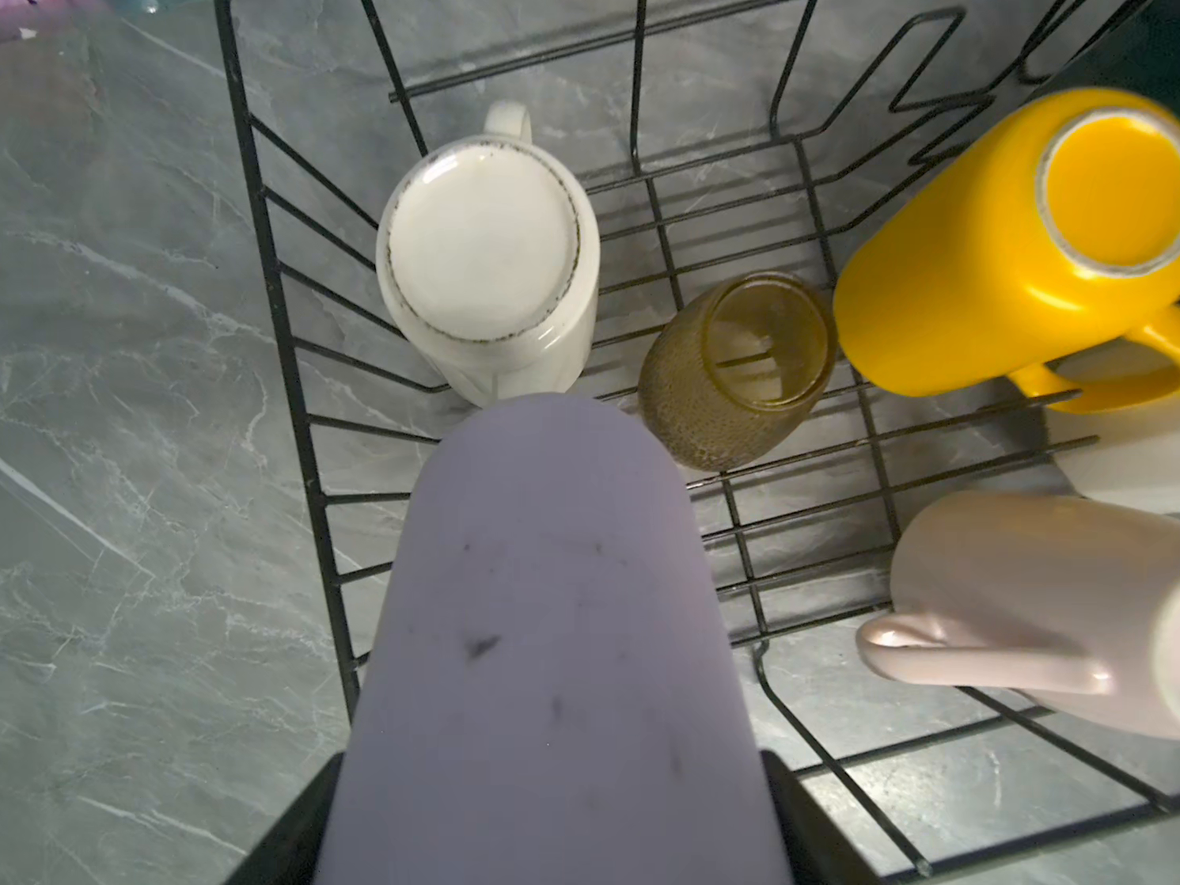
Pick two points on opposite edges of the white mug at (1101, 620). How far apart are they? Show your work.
Actual span ~ 6.7 cm
Endpoints: (1080, 717), (1126, 508)
Span in the image = sqrt((1126 - 1080)**2 + (717 - 508)**2) = 214 px
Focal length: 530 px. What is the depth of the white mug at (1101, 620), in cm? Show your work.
Distance = focal length * actual span / span in the image = 530 * 6.7 / 214 = 16.6 cm
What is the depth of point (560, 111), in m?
0.30
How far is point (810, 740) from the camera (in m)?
0.24
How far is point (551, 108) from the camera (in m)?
0.30
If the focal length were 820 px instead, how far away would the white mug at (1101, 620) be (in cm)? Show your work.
Distance = focal length * actual span / span in the image = 820 * 6.7 / 214 = 25.7 cm
